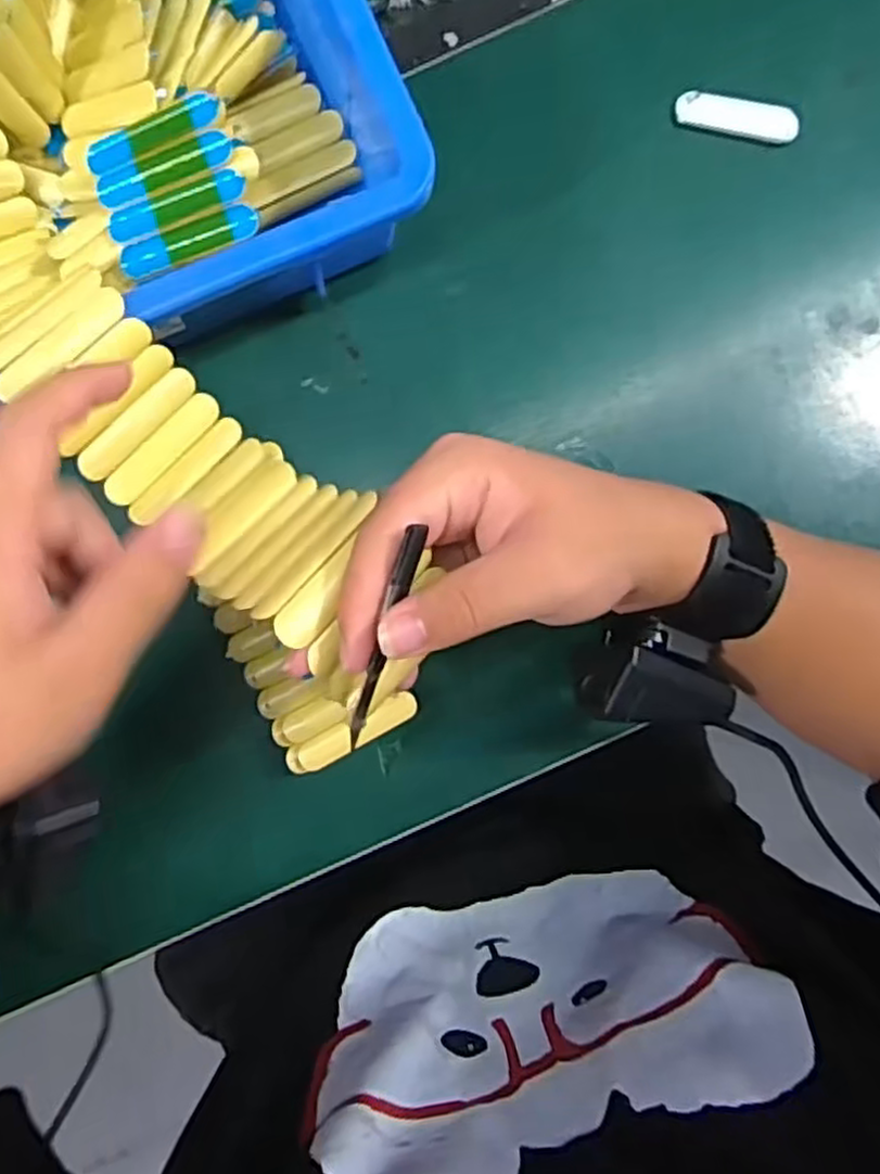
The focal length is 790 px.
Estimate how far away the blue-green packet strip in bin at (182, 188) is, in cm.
34.6
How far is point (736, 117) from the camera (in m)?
0.396
